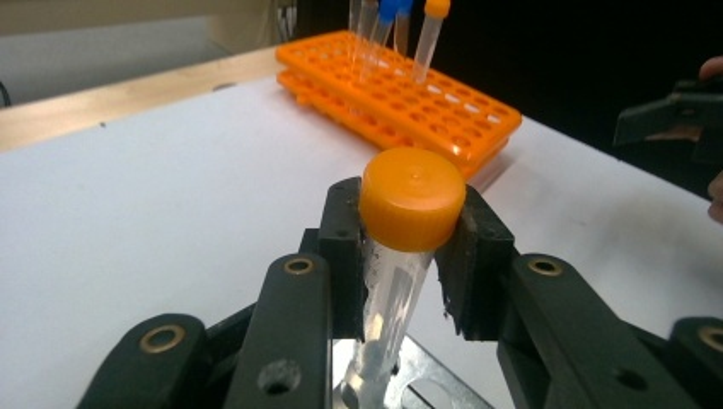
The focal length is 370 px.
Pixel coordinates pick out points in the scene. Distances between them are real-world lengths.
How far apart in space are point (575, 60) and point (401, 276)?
97.7 cm

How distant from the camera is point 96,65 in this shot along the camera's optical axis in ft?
5.46

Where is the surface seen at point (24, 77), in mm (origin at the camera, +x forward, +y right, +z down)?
(1472, -1347, -509)

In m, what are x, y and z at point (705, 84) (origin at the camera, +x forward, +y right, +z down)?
(0.260, 0.243, -0.085)

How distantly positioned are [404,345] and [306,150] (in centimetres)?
23.9

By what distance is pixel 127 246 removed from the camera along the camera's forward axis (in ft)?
0.79

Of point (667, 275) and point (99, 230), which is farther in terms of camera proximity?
point (667, 275)

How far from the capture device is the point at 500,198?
13.52 inches

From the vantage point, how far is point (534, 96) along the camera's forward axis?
37.81 inches

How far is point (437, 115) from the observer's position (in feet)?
1.12

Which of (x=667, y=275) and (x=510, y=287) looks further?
(x=667, y=275)

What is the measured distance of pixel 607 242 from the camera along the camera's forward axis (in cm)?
32.1

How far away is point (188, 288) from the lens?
0.743 feet

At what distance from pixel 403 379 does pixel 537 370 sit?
7.6 cm

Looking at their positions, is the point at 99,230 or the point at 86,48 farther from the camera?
the point at 86,48

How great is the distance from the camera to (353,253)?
0.08m

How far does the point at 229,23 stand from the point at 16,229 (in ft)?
5.93

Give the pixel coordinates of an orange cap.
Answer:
[411,198]
